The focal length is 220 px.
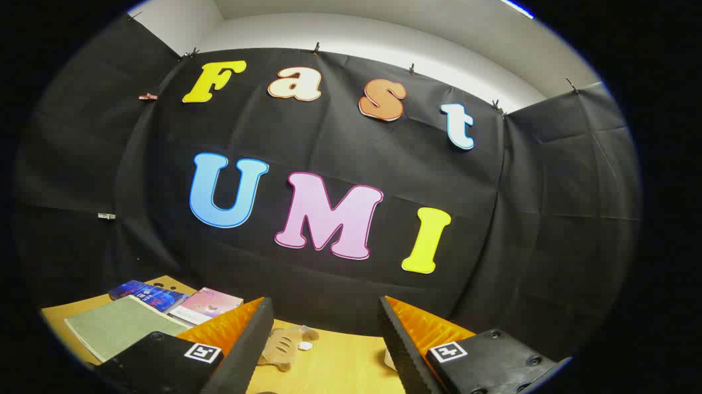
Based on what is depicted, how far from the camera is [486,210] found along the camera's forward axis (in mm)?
833

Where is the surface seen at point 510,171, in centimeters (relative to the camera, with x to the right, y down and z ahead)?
(77.1, -15.7, 83.7)

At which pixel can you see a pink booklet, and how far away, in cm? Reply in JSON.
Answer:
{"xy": [207, 304], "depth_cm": 46.5}

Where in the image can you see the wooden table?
(337, 375)

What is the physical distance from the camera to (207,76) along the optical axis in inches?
32.59

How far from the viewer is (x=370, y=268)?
0.751 metres

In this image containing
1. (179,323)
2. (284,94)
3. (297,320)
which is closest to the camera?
(179,323)

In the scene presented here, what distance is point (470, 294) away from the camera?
751mm

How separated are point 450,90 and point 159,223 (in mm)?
1604

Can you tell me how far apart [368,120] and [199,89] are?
911 mm

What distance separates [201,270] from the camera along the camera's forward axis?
2.314ft

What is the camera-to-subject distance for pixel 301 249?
2.430ft

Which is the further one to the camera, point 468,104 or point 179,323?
point 468,104

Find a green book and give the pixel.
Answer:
(121,325)

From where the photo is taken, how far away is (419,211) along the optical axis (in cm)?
79.7

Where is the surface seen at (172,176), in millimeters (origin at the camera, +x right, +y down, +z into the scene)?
(-802, -127, 744)

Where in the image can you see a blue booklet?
[148, 294]

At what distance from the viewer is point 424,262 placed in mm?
774

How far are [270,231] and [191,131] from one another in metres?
0.675

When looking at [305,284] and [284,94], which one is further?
[284,94]

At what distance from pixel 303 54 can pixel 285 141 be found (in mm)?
611
